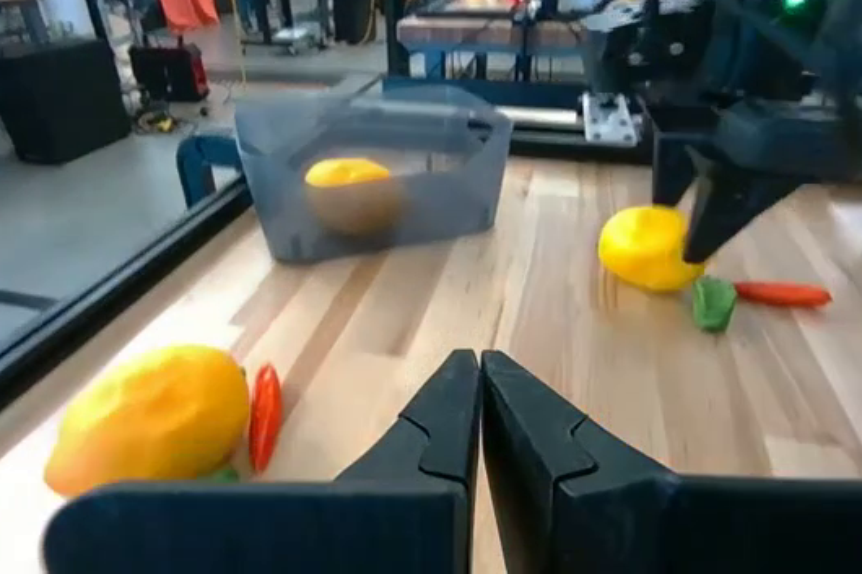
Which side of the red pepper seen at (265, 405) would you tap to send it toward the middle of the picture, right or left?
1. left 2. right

1. left

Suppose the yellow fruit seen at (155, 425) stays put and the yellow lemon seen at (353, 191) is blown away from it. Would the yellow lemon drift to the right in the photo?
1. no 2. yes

2. yes

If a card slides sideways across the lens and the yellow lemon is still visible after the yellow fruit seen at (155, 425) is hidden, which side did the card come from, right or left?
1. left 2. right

1. left

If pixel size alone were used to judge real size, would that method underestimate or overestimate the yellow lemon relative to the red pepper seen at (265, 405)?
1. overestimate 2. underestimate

2. underestimate

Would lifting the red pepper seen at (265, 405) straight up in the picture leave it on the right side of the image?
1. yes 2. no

2. no

